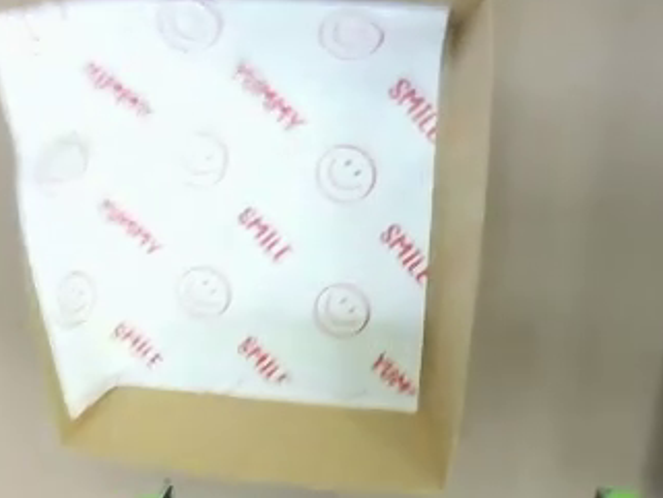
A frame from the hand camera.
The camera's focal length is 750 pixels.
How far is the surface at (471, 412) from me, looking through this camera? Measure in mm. 239 mm
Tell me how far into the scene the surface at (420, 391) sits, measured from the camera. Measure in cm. 23.8 cm
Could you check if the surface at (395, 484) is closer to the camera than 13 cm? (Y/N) N
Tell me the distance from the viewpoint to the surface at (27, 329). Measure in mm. 258 mm
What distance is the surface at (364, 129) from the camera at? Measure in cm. 21.9 cm
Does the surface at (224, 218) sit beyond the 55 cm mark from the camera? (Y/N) N
